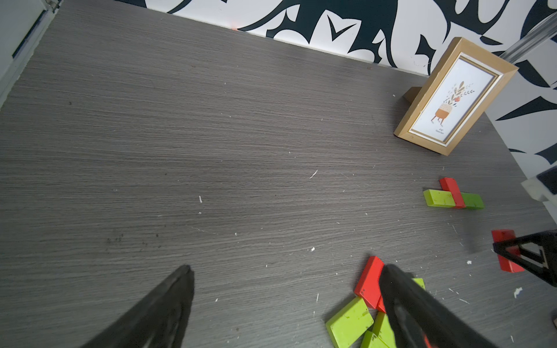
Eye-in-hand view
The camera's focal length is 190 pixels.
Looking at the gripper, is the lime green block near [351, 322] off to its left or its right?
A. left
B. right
B
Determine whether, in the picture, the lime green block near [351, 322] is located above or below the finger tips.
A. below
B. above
A
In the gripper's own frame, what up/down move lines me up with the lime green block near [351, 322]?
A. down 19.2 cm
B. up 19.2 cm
A
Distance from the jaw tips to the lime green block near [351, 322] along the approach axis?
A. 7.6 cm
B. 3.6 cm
A
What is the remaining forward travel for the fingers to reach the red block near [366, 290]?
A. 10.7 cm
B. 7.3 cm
A
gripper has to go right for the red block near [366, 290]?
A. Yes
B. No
A
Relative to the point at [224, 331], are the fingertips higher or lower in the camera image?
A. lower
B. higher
B
